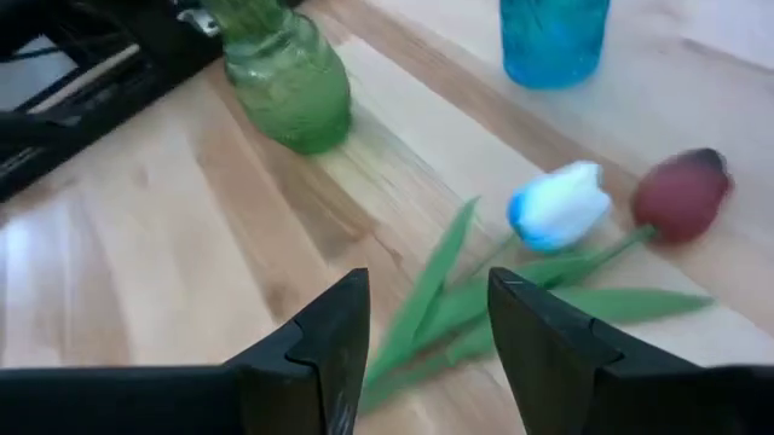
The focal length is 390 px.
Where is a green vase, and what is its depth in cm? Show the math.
Position in the image: (286, 73)
Opposite edges: (233, 85), (334, 52)
Apparent span = sqrt((334 - 233)**2 + (85 - 52)**2) = 106 px
Actual span ~ 6.5 cm
Depth = focal length * actual span / apparent span = 390 * 6.5 / 106 = 23.9 cm
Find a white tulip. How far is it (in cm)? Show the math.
Position in the image: (560, 204)
Opposite edges: (513, 227), (602, 192)
Apparent span = sqrt((602 - 513)**2 + (227 - 192)**2) = 96 px
Actual span ~ 4.2 cm
Depth = focal length * actual span / apparent span = 390 * 4.2 / 96 = 17.1 cm
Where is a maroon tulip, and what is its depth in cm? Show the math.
Position in the image: (683, 187)
Opposite edges: (656, 229), (714, 151)
Apparent span = sqrt((714 - 656)**2 + (229 - 151)**2) = 97 px
Actual span ~ 4.5 cm
Depth = focal length * actual span / apparent span = 390 * 4.5 / 97 = 18.1 cm
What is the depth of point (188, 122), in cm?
35.5
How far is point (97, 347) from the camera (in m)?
0.251
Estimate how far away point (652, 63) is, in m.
0.242
